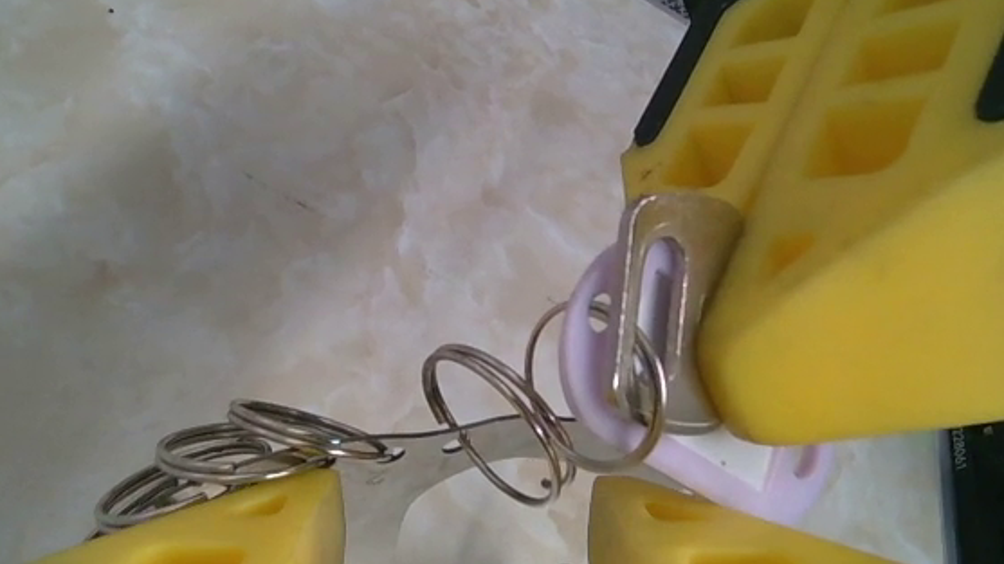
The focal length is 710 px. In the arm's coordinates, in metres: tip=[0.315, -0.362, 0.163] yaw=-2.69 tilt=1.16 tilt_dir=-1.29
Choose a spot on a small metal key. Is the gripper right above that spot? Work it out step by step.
Small metal key: at (651, 298)
Spot straight below the gripper: (468, 507)
Error right in the picture ≈ 0.003 m
Error up in the picture ≈ 0.009 m
Picture right, in the arm's axes = (cos(yaw), sin(yaw)) = (cos(-2.69), sin(-2.69)) = (-0.900, -0.436)
Picture up, in the arm's axes = (-sin(yaw), cos(yaw)) = (0.436, -0.900)
Move = error right × picture right + error up × picture up = 0.003 × (-0.900, -0.436) + 0.009 × (0.436, -0.900) = (0.001, -0.009) m
Goal = tip + move = (0.315, -0.362) + (0.001, -0.009) = (0.316, -0.371) m
Length of the move = √(0.001² + (-0.009)²) = 0.009 m
Lined up (within 0.02 m)? 0.009 < 0.02, so yes
